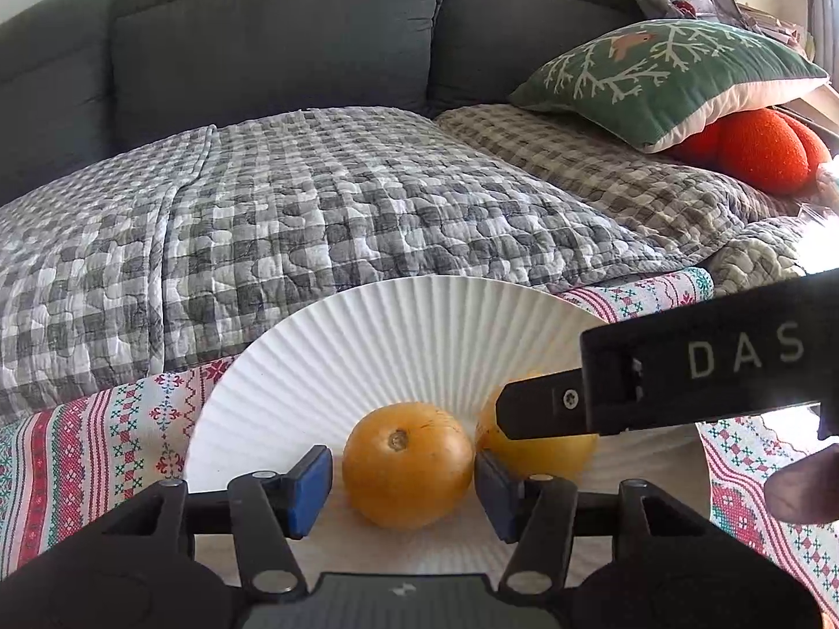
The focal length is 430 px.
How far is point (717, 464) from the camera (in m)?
0.180
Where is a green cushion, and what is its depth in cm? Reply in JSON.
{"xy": [654, 81], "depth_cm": 32.8}
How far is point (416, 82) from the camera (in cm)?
62.8
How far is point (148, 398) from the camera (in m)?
0.208
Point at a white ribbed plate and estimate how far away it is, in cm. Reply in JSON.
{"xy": [440, 341], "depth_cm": 22.2}
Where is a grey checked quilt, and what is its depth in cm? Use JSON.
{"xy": [157, 258], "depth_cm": 23.8}
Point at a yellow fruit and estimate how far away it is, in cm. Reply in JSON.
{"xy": [408, 458], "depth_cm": 14.2}
